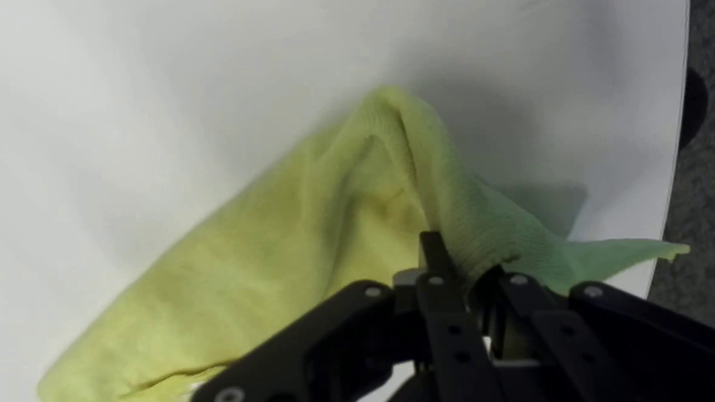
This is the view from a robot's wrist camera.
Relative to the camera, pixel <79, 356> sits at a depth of 25.5 centimeters.
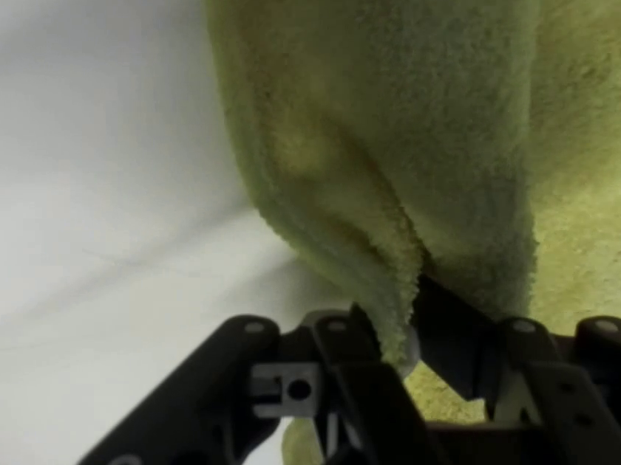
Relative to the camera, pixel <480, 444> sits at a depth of 9.3 centimeters.
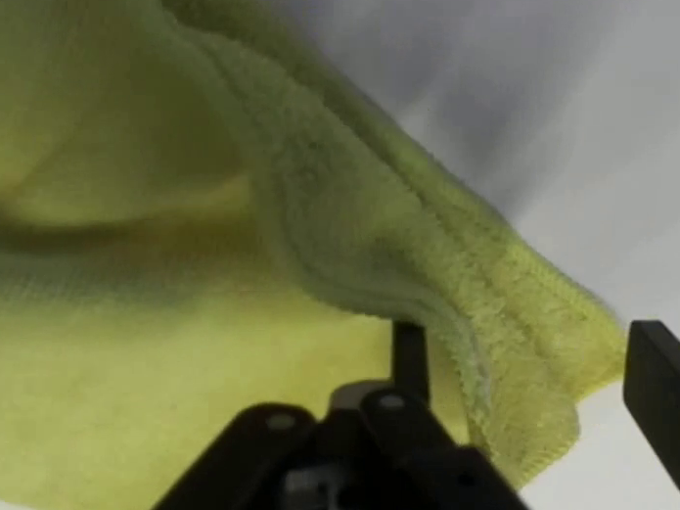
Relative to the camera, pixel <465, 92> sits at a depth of 17.8 centimeters.
